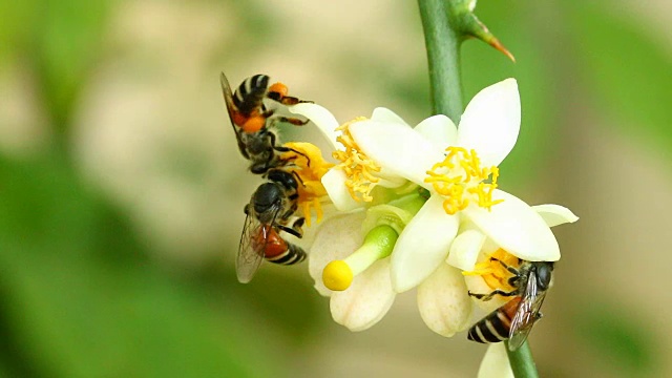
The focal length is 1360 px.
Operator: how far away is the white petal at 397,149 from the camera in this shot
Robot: 0.107 m.
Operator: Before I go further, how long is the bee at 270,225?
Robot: 0.011 m.
